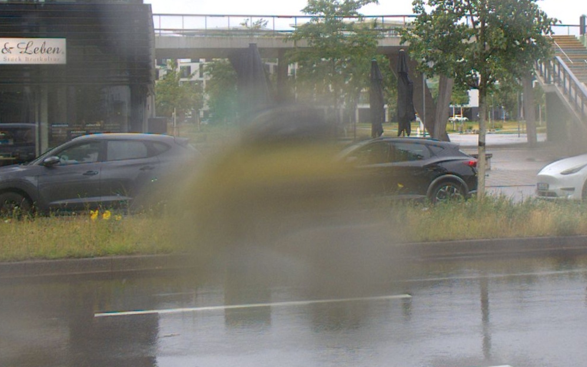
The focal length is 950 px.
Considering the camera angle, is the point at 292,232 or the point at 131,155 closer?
the point at 292,232

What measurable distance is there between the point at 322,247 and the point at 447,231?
6.08 feet

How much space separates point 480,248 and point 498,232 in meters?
0.51

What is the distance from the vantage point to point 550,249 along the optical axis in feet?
42.3

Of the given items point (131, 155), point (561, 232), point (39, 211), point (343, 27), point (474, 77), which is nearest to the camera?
point (561, 232)

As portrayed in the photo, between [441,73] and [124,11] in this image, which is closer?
[441,73]

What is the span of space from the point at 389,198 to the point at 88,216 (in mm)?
4806

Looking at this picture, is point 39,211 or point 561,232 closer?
point 561,232

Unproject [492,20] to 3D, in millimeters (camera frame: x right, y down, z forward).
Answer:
(3262, -2544, 15313)

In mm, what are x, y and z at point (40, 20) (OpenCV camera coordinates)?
(-7324, -4495, 27754)

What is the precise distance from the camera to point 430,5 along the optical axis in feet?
52.5

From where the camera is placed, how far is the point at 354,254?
12.4 meters

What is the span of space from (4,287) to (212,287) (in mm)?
2521

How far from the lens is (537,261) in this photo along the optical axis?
13087 millimetres

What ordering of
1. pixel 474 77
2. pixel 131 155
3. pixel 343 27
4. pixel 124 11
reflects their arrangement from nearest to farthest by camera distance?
pixel 474 77 → pixel 131 155 → pixel 124 11 → pixel 343 27

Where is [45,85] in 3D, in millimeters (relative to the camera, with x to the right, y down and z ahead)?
(-7186, -2713, 27918)

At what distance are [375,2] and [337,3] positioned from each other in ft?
6.52

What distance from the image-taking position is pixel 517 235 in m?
13.1

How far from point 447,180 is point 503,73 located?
398cm

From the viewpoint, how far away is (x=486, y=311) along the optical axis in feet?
53.4

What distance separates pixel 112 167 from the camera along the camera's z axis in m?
17.1

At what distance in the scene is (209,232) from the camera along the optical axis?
13.4 m

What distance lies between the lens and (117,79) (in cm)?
2815
